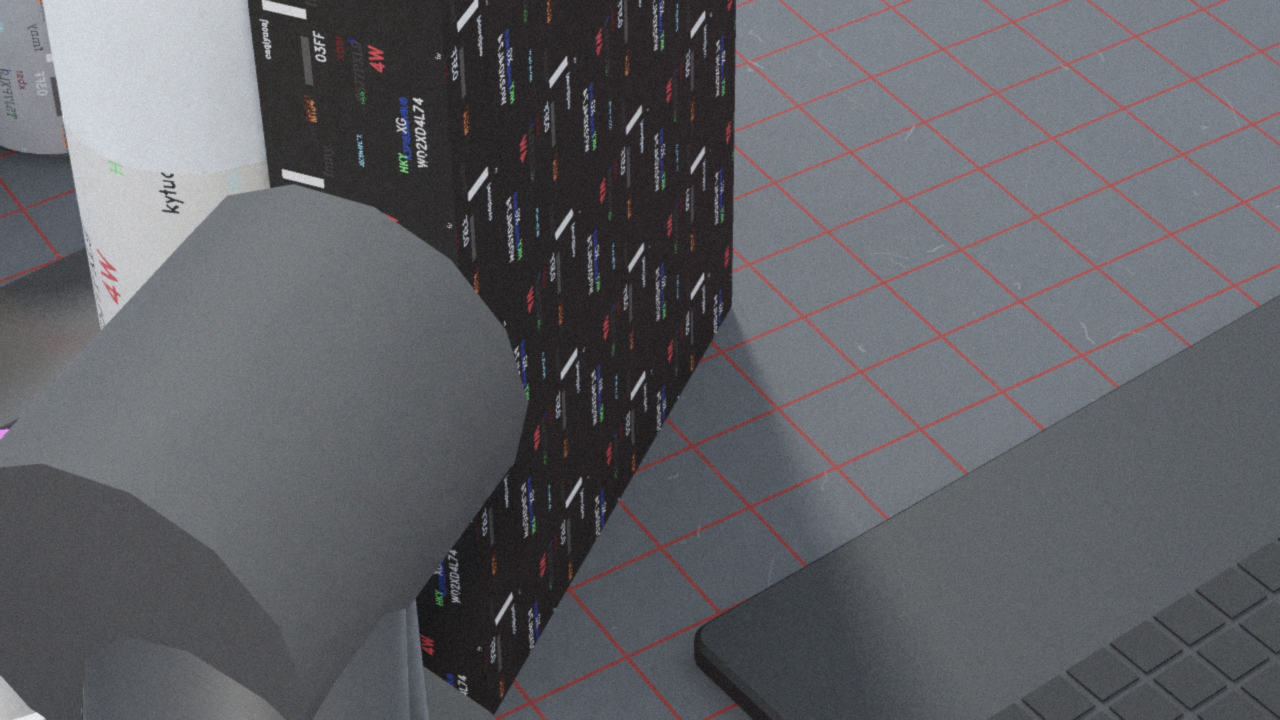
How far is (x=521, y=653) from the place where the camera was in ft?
2.994

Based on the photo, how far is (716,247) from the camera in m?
1.010

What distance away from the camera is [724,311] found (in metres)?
1.041

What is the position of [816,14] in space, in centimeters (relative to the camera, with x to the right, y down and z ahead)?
(7.3, -14.3, 118.9)

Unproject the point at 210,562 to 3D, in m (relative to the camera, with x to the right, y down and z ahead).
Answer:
(-0.082, 0.039, 0.550)

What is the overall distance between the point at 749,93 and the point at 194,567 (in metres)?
0.626

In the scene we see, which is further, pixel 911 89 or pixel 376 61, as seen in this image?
pixel 911 89

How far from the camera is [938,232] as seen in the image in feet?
3.546

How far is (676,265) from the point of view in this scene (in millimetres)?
970

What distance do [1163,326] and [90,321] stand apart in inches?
15.23

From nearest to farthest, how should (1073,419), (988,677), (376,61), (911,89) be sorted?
(376,61)
(988,677)
(1073,419)
(911,89)

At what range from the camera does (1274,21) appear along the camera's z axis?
1.182 m

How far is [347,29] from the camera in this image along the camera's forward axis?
738mm

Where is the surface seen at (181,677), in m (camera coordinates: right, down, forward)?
(-0.091, 0.063, 0.572)

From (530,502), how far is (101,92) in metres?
0.179

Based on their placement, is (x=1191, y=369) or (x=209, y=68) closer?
(x=209, y=68)

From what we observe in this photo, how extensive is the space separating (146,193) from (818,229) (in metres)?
0.305

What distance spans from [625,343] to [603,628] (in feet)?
0.304

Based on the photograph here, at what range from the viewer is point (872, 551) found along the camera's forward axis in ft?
3.078

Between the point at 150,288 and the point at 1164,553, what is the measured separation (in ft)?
1.432

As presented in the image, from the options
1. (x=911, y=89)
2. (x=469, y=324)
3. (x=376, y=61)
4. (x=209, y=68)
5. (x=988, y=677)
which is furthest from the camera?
(x=911, y=89)

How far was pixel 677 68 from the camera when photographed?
0.917 m

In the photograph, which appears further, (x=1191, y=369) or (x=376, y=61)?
(x=1191, y=369)
